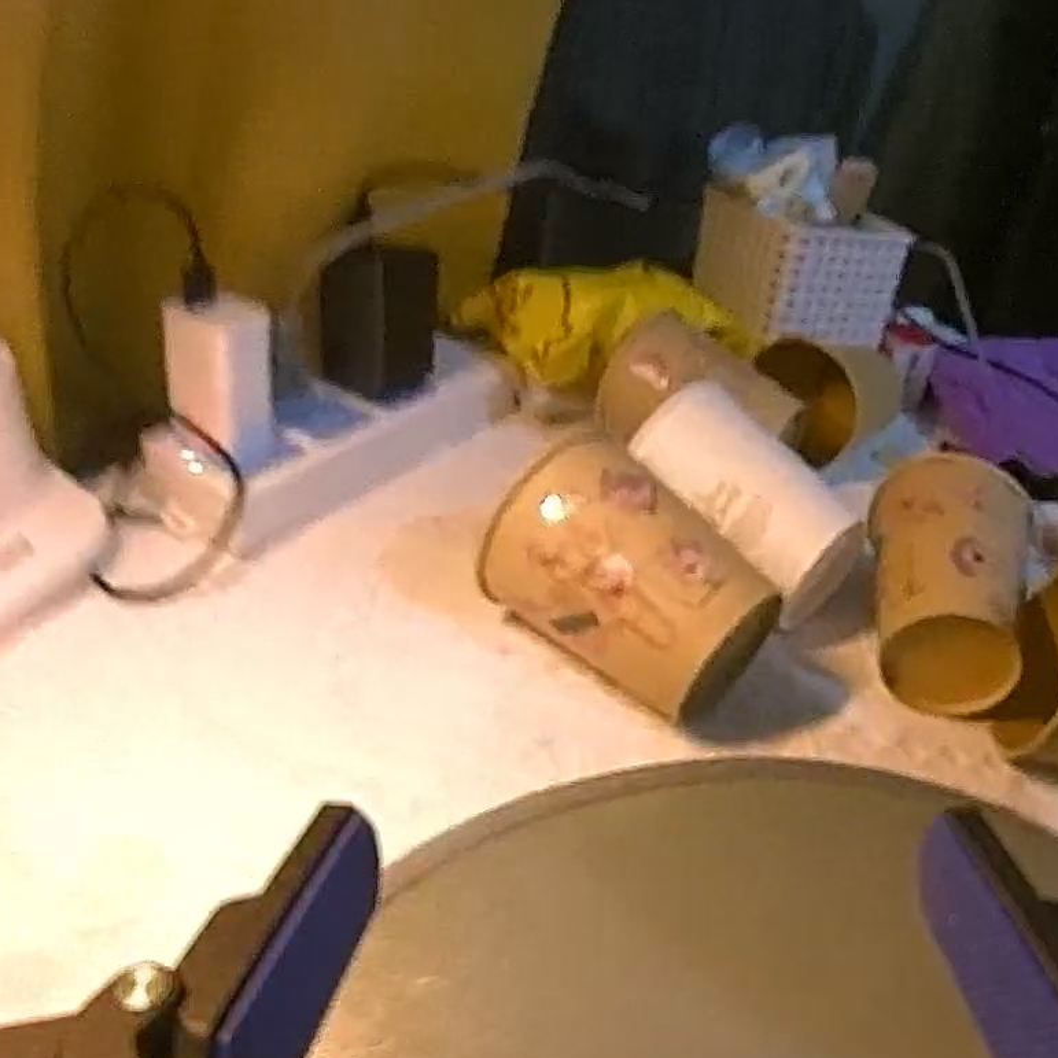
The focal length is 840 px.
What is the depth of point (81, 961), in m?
0.164
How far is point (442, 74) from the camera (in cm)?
31.0
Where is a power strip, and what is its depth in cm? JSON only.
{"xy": [339, 442], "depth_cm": 33.1}
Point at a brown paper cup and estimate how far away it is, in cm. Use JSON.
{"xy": [590, 548], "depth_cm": 25.8}
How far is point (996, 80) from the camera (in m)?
0.888
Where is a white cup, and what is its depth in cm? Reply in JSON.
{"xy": [734, 472], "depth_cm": 30.4}
